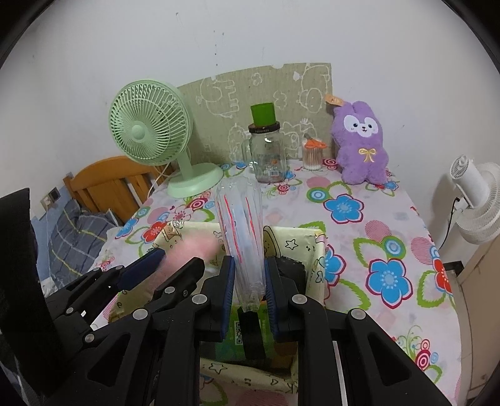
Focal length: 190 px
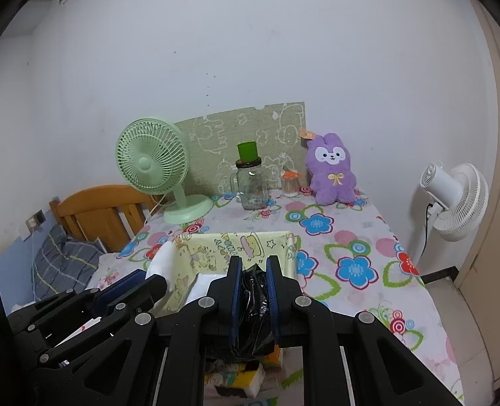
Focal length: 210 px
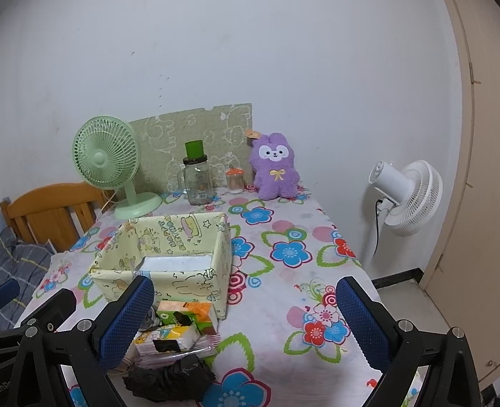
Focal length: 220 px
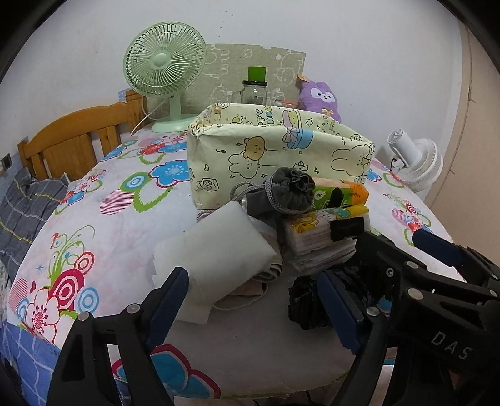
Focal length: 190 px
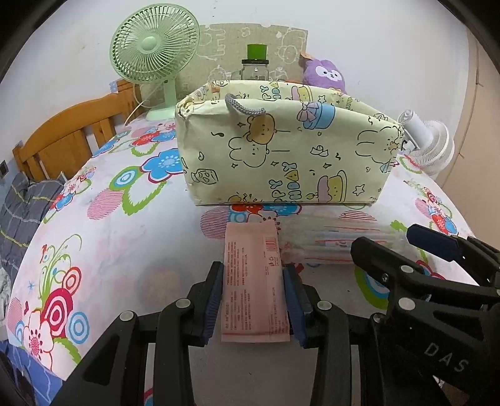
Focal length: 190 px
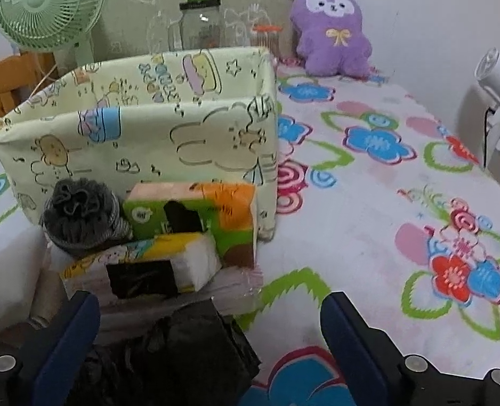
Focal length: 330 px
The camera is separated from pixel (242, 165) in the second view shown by 54 cm.
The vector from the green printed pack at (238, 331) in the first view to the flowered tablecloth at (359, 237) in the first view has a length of 25 cm.
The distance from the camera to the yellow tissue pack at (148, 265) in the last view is 14 cm.
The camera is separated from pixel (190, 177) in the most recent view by 19 cm.
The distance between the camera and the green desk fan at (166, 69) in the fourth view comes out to 32 cm.
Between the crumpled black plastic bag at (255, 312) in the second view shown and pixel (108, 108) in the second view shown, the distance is 89 cm.
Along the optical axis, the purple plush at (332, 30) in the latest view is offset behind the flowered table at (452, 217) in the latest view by 27 cm.
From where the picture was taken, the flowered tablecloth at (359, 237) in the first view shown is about 28 cm away.
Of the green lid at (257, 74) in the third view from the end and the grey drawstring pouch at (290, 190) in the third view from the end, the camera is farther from the green lid.
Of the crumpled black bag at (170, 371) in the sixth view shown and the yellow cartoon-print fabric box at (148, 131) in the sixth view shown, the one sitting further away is the yellow cartoon-print fabric box.
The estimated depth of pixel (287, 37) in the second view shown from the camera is 47 cm.
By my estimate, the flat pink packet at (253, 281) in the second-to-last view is 11 cm from the camera.
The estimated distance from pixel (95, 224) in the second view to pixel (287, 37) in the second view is 120 cm.
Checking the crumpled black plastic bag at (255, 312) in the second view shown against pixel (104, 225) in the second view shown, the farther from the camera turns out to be pixel (104, 225) in the second view shown.
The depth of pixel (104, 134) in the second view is 67 cm.
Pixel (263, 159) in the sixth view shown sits 18 cm from the camera.
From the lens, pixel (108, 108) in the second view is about 62 cm away.
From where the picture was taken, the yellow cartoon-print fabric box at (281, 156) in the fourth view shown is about 18 cm away.
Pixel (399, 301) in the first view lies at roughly 18 cm from the camera.
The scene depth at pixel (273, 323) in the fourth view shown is 13 cm.
